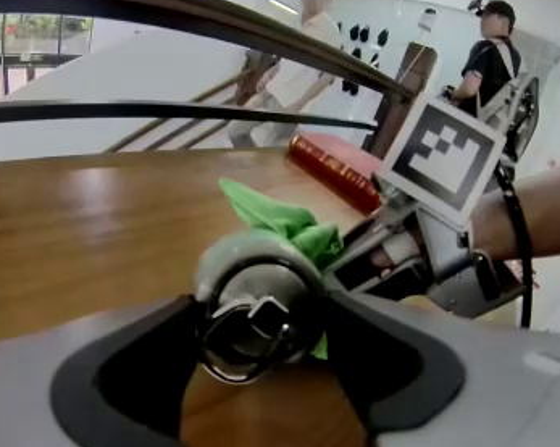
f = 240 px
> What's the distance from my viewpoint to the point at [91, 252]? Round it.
Around 19 centimeters.
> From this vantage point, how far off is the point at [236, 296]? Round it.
Around 11 centimeters.
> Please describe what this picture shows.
A gripper holds a rounded, shiny object against a green cloth above a wooden surface, with a second gripper bearing a black-and-white marker at the right, a red book on the surface, and two people in the background.
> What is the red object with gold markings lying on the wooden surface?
A thick book
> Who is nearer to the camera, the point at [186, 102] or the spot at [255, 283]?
The spot at [255, 283].
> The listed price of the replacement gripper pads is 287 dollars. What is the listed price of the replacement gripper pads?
287 dollars
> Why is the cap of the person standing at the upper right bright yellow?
The cap is black, not yellow.
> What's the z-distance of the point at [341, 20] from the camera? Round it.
Around 276 centimeters.
